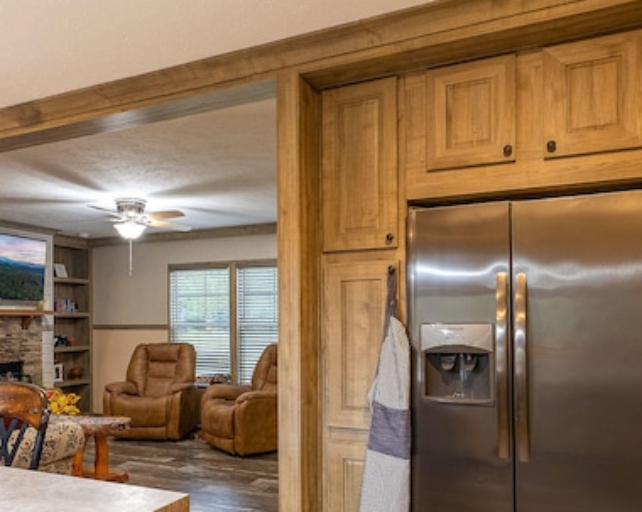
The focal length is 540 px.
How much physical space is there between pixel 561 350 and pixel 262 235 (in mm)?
5516

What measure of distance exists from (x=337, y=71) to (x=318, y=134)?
0.91 feet

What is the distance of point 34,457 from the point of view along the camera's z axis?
1.68 meters

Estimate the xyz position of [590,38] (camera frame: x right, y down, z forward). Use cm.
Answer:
(100, -79, 200)

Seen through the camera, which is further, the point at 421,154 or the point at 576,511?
the point at 421,154

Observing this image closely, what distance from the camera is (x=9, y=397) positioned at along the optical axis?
1.79m

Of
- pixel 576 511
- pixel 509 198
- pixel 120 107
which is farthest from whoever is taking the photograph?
pixel 120 107

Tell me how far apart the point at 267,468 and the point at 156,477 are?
3.14 ft

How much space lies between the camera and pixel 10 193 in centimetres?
559

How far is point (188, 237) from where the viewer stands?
302 inches

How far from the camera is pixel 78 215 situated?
6.63 meters

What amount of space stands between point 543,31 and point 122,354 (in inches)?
292

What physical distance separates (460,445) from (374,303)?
685mm

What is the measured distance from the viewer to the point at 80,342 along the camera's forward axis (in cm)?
832

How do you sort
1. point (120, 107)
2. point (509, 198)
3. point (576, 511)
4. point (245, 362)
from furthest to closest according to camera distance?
point (245, 362), point (120, 107), point (509, 198), point (576, 511)

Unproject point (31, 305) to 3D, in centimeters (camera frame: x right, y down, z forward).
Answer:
(-361, 66, 726)

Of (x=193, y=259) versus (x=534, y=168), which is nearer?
(x=534, y=168)

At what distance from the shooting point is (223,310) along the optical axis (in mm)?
7393

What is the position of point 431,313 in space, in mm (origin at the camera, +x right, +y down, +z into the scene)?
(449, 235, 2139)

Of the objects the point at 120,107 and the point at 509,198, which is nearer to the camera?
the point at 509,198

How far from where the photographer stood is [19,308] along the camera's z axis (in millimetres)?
7105

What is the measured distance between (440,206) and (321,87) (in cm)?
78

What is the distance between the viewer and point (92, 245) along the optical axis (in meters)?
8.46
